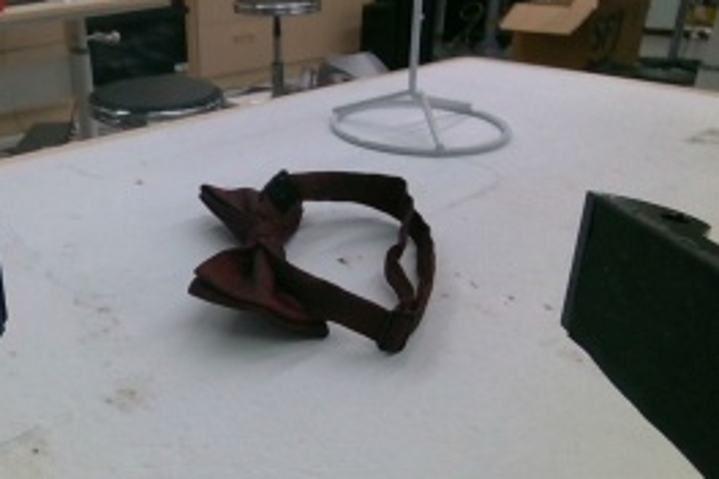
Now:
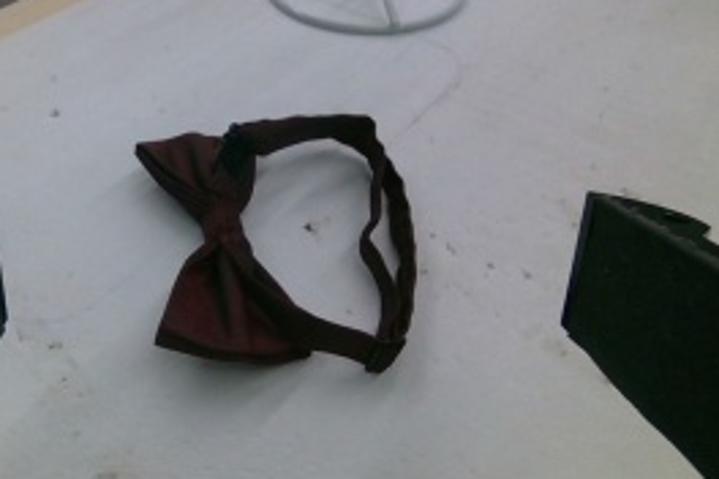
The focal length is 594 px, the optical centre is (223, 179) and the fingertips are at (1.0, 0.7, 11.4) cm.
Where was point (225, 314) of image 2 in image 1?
[253, 282]
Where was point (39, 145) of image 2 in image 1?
[122, 199]
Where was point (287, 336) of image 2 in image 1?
[308, 310]
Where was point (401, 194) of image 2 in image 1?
[427, 236]
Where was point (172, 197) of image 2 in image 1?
[224, 223]
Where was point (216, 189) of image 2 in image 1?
[261, 212]
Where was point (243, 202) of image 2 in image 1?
[286, 235]
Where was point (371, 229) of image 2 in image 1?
[398, 254]
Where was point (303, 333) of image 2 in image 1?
[321, 303]
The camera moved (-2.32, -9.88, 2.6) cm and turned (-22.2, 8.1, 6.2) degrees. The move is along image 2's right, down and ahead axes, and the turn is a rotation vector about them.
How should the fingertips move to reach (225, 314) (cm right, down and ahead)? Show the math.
In image 1: (253, 282)
Lens distortion: small
With the camera's turn undone = (253, 282) rotated by (22.2, -8.1, -6.2) degrees = (166, 50)
Shift in y = 50 - 314 = -264 px
Pixels from centre = 50 - 179 = -129 px
Depth = (focal length * move down - pixels from centre * move ahead) / shift = (594 * (-9.88) - (-129) * 2.6) / (-264) = (-5868.72 - (-335.4)) / (-264) = -5533.32 / (-264) = 21.0 cm
Right of the camera = (x - centre x) * depth / focal length = (225 - 223) * 21.0 / 594 = 0.1 cm
Down from the camera = (y - centre y) * depth / focal length = (314 - 179) * 21.0 / 594 = 4.8 cm
Offset = (right, down, depth) - fingertips = (0.1, 4.8, 21.0) - (1.0, 0.7, 11.4) = (-0.9, 4.1, 9.6) cm
Between the fingers? no
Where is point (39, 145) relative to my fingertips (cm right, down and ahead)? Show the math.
In image 1: (122, 199)
Lens distortion: small
With the camera's turn undone = (122, 199) rotated by (22.2, -8.1, -6.2) degrees = (12, -27)
Shift in y = -27 - 145 = -172 px
Pixels from centre = -27 - 179 = -206 px
Depth = (focal length * move down - pixels from centre * move ahead) / shift = (594 * (-9.88) - (-206) * 2.6) / (-172) = (-5868.72 - (-535.6)) / (-172) = -5333.12 / (-172) = 31.0 cm
Right of the camera = (x - centre x) * depth / focal length = (39 - 223) * 31.0 / 594 = -9.6 cm
Down from the camera = (y - centre y) * depth / focal length = (145 - 179) * 31.0 / 594 = -1.8 cm
Offset = (right, down, depth) - fingertips = (-9.6, -1.8, 31.0) - (1.0, 0.7, 11.4) = (-10.6, -2.5, 19.6) cm
Between the fingers? no
